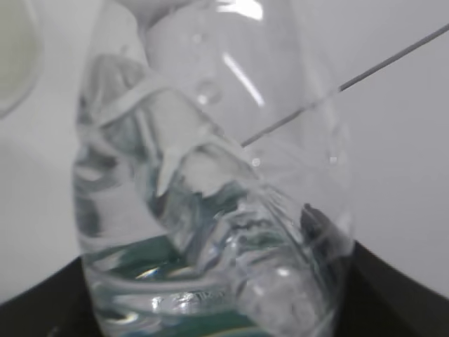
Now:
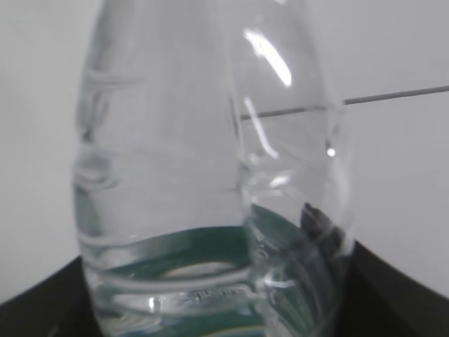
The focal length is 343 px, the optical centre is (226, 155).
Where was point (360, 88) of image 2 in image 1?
[382, 52]
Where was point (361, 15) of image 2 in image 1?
out of view
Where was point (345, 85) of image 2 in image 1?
[365, 55]
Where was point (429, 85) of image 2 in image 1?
out of view
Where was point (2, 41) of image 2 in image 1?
[58, 144]
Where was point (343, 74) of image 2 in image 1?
[359, 46]
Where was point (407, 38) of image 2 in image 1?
out of view
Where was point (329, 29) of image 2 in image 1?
[327, 10]
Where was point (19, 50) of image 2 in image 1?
[74, 145]
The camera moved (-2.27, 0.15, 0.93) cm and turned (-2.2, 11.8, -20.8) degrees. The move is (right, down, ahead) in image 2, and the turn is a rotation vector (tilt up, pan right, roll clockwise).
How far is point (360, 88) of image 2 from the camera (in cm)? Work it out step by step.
Same point in image 1: (382, 52)
Lens distortion: small
Corrected for the turn = (382, 52) rotated by (2.2, -11.8, 20.8) degrees = (331, 92)
Parallax in x = 331 - 360 = -29 px
Pixels from centre = 331 - 226 = 105 px
Depth = (focal length * move right - pixels from centre * move ahead) / parallax = (343 * (-2.27) - 105 * 0.93) / (-29) = (-778.61 - 97.65) / (-29) = -876.26 / (-29) = 30.2 cm
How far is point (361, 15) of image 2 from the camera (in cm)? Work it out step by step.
Same point in image 1: out of view, so can't triangulate
Depth by eye: about 29.4 cm
